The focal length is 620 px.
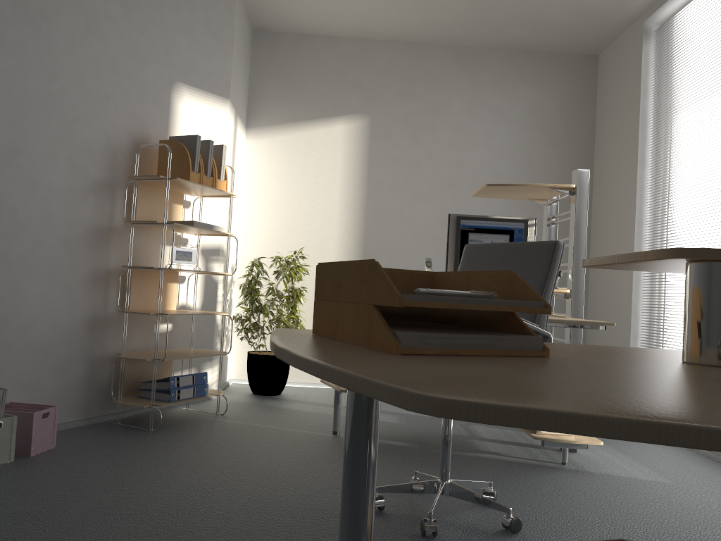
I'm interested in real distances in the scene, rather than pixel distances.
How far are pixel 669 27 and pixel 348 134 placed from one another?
2517mm

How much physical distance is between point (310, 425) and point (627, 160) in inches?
122

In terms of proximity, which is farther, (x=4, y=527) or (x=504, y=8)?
(x=504, y=8)

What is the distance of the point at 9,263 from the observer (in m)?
2.99

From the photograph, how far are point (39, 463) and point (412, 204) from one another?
3.51 meters

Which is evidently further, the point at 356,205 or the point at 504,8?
the point at 356,205

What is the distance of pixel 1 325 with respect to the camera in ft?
9.74

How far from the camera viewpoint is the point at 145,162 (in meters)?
3.77

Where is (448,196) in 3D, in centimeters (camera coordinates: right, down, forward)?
(75, -63, 534)

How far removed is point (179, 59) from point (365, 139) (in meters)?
1.80

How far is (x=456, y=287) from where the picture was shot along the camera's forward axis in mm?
1033

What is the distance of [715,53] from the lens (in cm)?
380

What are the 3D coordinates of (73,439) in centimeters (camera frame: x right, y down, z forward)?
(-142, 84, 310)

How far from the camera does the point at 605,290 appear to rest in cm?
500

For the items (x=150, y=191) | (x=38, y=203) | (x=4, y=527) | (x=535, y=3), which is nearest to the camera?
(x=4, y=527)

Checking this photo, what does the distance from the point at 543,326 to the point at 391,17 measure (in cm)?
346

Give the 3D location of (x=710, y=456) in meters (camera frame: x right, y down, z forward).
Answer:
(1.94, 1.03, 3.47)

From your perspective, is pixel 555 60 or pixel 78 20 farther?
pixel 555 60

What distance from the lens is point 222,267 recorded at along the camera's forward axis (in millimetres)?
4604

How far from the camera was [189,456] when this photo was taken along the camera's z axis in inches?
114

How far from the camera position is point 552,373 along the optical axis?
0.63 meters

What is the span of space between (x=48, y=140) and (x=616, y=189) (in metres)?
4.00

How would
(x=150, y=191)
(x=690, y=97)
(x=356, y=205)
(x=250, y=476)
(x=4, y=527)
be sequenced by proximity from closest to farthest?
(x=4, y=527)
(x=250, y=476)
(x=150, y=191)
(x=690, y=97)
(x=356, y=205)
